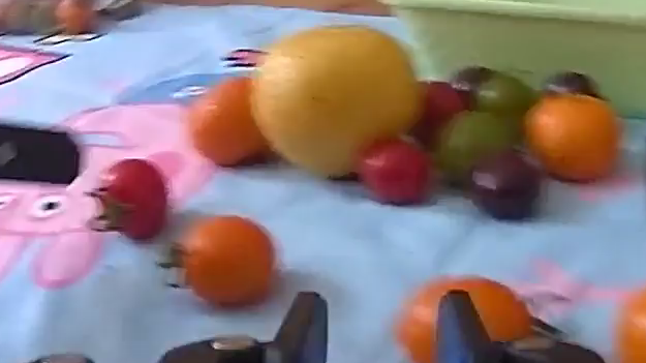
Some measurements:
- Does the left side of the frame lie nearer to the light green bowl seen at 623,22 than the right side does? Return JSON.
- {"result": "no"}
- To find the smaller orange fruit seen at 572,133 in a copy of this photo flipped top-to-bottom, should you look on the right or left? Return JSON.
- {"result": "right"}
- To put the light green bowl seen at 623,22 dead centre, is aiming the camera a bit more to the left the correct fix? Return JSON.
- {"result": "no"}
